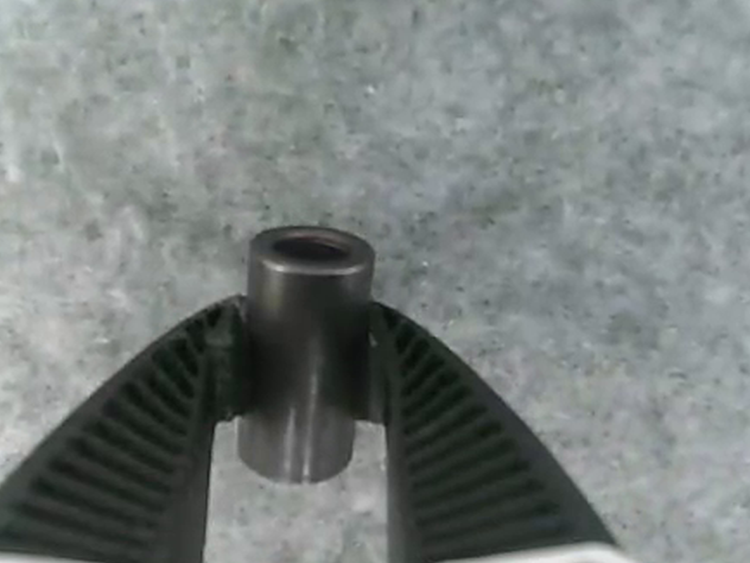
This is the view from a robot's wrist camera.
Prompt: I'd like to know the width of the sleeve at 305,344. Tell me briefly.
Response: About 1.7 cm.

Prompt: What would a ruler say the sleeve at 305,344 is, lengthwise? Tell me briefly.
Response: I make the sleeve at 305,344 about 3.9 cm.

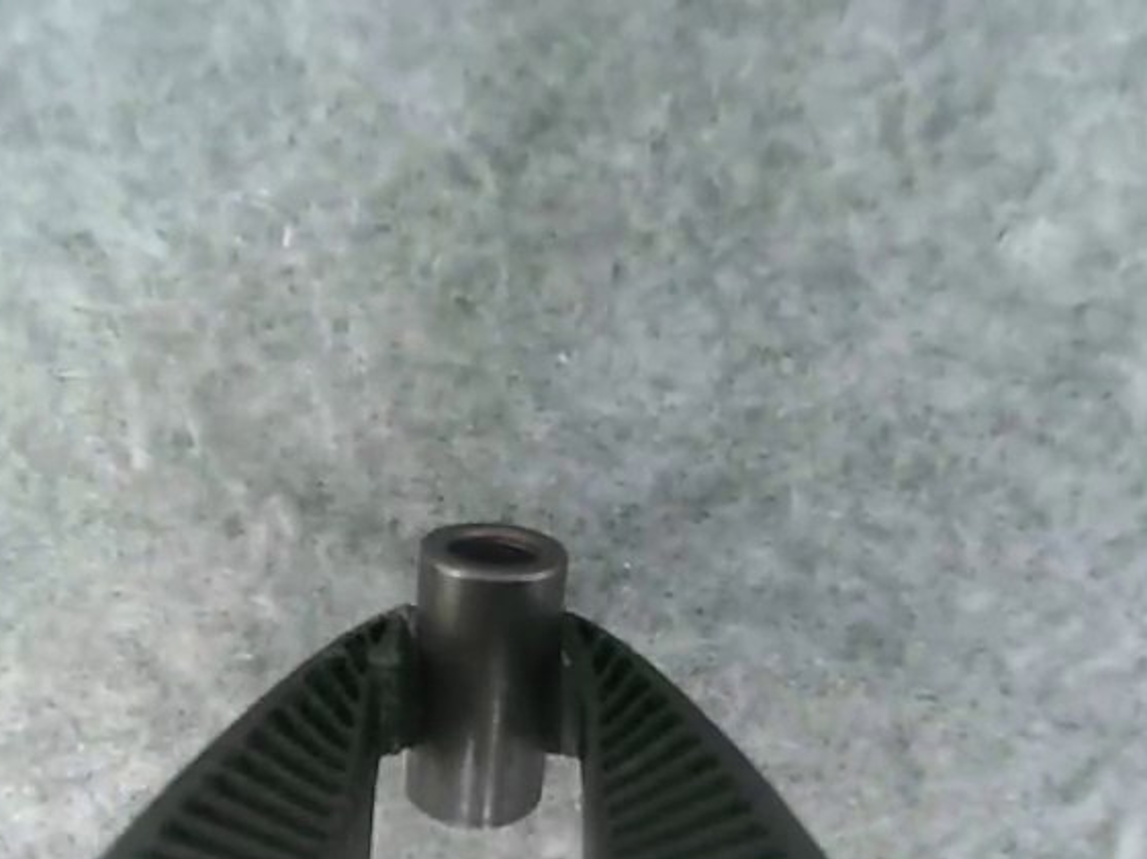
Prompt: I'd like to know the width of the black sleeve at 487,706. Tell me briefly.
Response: About 1.8 cm.

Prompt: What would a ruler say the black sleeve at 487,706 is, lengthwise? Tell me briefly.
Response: I make the black sleeve at 487,706 about 3.8 cm.

